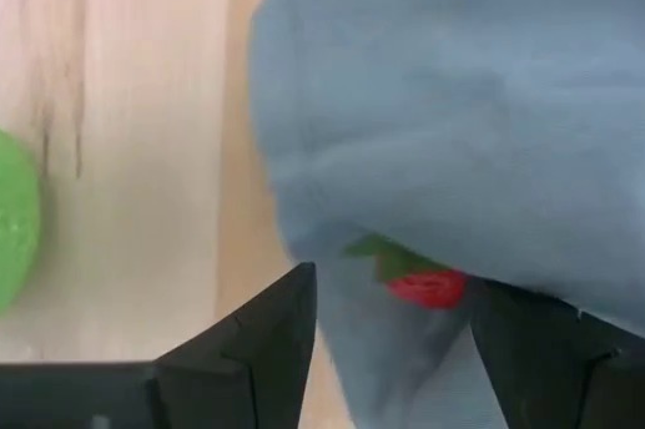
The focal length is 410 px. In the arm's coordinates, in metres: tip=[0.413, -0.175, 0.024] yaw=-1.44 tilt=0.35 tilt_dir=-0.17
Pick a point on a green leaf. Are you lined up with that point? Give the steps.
Green leaf: pixel (389, 255)
Spot straight below the gripper: (385, 269)
Offset right in the image ≈ 0.002 m
Offset up in the image ≈ 0.005 m
Image right, in the arm's axes = (cos(yaw), sin(yaw)) = (cos(-1.44), sin(-1.44)) = (0.130, -0.991)
Image up, in the arm's axes = (-sin(yaw), cos(yaw)) = (0.991, 0.130)
Move = offset right × image right + offset up × image up = 0.002 × (0.130, -0.991) + 0.005 × (0.991, 0.130) = (0.005, -0.001) m
Goal = tip + move = (0.413, -0.175) + (0.005, -0.001) = (0.418, -0.176) m
Distance to move = √(0.005² + (-0.001)²) = 0.005 m
Lined up (within 0.02 m)? 0.005 < 0.02, so yes
